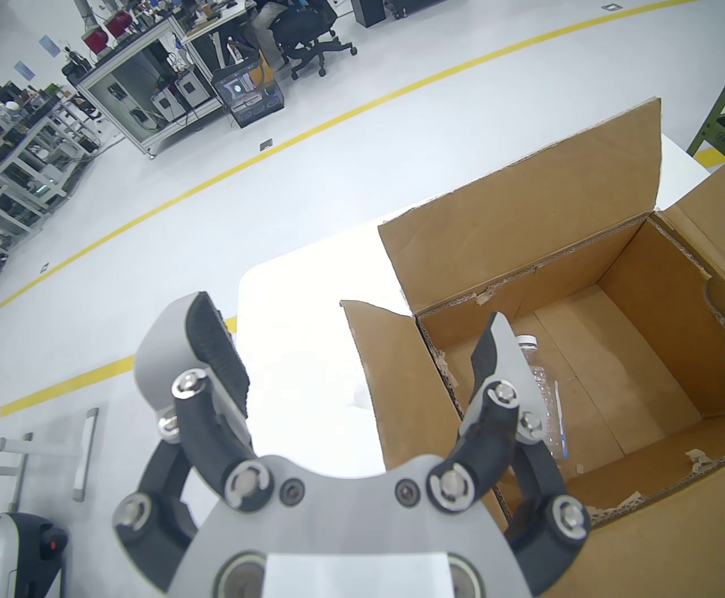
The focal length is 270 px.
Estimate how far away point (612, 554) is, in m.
0.174
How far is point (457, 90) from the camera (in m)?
1.778
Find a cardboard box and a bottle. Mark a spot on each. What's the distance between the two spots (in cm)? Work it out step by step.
Cardboard box: pixel (557, 242), depth ≈ 29.4 cm
Bottle: pixel (555, 436), depth ≈ 31.1 cm
Difference across the image ≈ 22.9 cm
Depth difference = 31.1 - 29.4 = 1.7 cm
Straight-line distance = √(difference across the image² + depth difference²) = √(22.9² + 1.7²) = 23.0 cm
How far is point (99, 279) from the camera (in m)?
2.087
